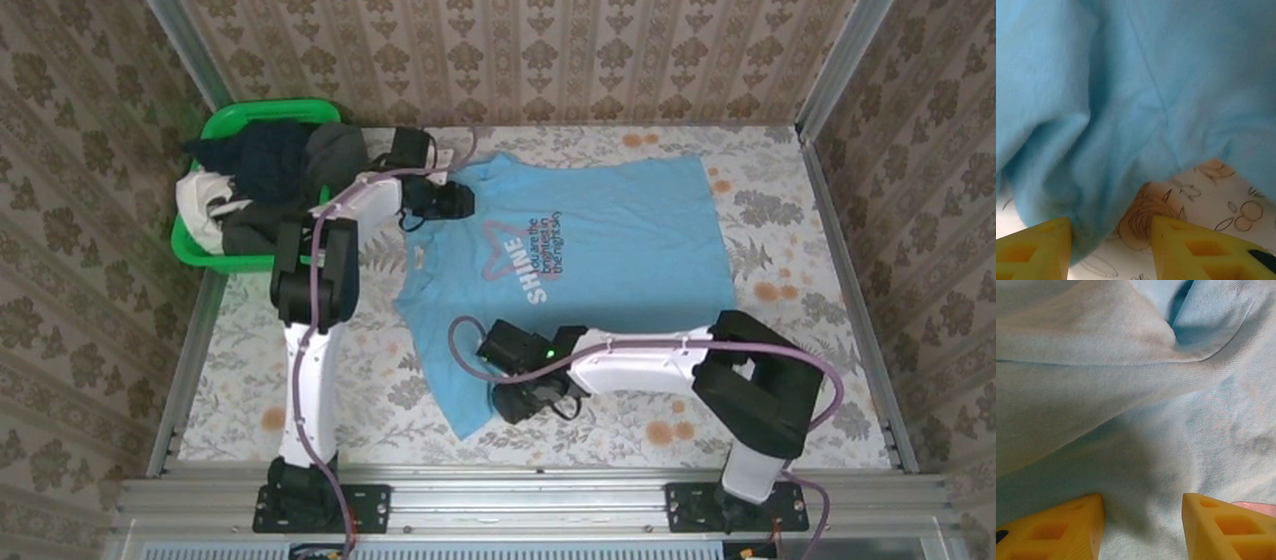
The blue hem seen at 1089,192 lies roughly 16 millimeters from the fingertips.
